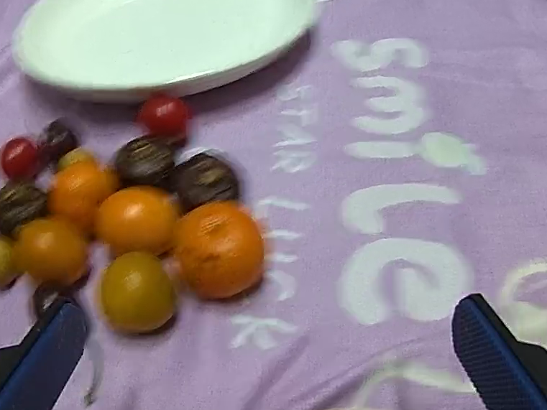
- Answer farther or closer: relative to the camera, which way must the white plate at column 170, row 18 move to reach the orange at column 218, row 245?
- closer
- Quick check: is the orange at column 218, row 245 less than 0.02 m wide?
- no
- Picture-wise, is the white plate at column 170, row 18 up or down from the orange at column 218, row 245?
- up
